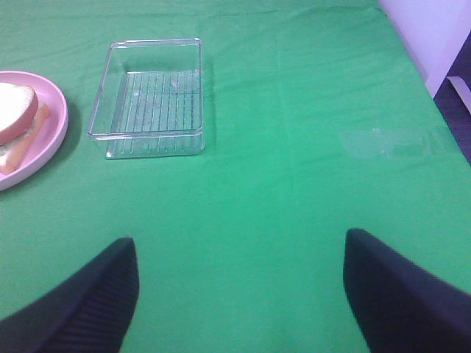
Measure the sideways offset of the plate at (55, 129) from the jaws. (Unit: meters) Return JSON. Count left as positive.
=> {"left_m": 0.225}
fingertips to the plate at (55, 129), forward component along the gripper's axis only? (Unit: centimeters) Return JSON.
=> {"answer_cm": 36.7}
